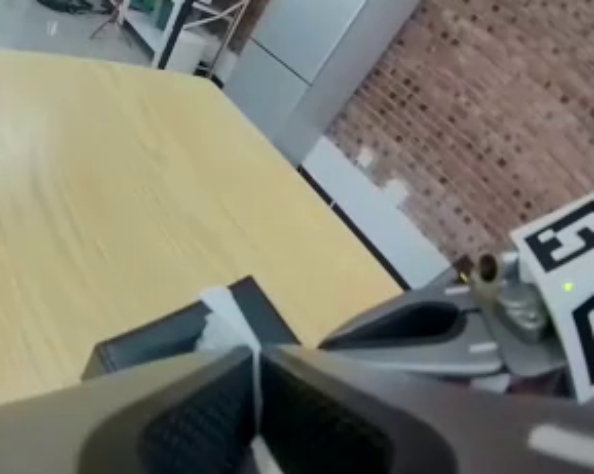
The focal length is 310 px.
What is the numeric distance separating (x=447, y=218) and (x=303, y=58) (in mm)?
1203

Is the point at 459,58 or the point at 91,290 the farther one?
the point at 459,58

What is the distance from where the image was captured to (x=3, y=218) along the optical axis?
7.06 inches

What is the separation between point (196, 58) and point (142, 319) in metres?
2.27

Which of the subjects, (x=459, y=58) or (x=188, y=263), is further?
(x=459, y=58)

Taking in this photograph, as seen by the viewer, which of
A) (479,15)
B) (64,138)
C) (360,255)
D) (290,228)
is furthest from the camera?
(479,15)

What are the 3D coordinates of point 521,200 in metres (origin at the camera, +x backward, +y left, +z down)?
(-1.522, -1.210, -0.164)

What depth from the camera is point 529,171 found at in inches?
57.62

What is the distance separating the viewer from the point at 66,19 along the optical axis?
178.3 cm

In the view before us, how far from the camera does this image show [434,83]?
63.75 inches

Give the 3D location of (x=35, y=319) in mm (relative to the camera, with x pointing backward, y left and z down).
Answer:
(-164, 171, 62)

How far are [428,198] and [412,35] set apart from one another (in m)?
0.98

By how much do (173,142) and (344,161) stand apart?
176.5cm

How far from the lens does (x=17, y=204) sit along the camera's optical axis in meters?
0.19

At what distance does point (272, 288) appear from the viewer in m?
0.32

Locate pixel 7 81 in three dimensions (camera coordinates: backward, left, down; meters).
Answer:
(-0.243, 0.343, -0.179)

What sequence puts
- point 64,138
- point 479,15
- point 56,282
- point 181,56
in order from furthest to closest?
1. point 181,56
2. point 479,15
3. point 64,138
4. point 56,282

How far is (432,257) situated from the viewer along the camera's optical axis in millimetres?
1849

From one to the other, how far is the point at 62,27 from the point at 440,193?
9.884 ft

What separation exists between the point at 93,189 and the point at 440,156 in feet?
5.99

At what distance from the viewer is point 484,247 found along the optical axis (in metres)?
1.68

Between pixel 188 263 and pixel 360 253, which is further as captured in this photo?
pixel 360 253

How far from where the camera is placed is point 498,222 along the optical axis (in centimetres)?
161.2
